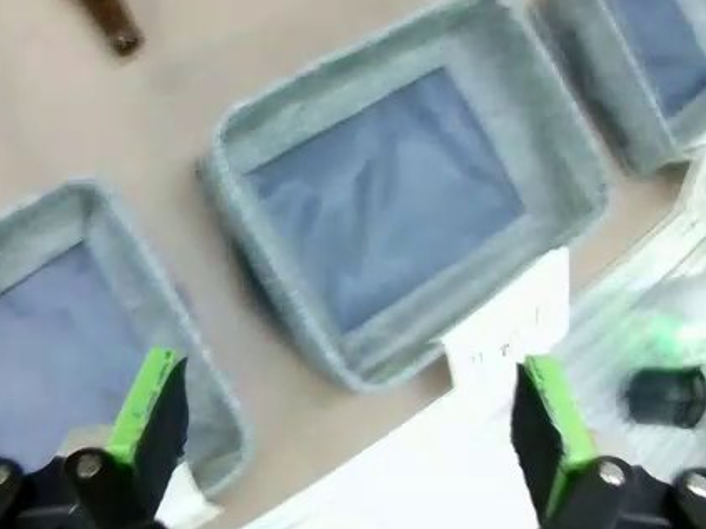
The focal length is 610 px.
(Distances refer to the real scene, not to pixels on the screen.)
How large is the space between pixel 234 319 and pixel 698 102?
596 mm

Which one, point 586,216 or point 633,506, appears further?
point 586,216

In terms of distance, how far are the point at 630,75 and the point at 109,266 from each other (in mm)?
493

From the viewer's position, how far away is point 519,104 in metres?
0.53

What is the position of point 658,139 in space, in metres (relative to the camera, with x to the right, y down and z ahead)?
(0.301, -0.117, 0.534)

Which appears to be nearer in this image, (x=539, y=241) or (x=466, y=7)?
(x=466, y=7)

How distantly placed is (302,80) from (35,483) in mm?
366

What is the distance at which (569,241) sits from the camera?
483mm

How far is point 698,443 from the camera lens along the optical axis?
0.78m

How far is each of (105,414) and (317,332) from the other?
0.18 meters

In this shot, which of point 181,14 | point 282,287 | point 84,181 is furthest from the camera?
point 181,14

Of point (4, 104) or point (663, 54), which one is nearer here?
point (4, 104)

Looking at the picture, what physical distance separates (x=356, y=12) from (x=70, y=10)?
0.27 m

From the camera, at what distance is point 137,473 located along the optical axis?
10.2cm

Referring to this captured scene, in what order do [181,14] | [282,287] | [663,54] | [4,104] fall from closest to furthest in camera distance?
1. [282,287]
2. [4,104]
3. [181,14]
4. [663,54]

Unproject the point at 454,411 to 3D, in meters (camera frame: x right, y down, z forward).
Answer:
(0.116, 0.166, 0.667)

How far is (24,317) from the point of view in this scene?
0.42 meters

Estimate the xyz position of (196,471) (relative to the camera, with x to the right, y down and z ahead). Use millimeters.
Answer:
(-109, 148, 403)

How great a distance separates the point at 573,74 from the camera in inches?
23.03

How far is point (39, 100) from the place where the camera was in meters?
0.45

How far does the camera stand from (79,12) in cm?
46.4

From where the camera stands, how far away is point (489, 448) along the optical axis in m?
0.68

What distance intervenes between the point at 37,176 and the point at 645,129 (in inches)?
21.90
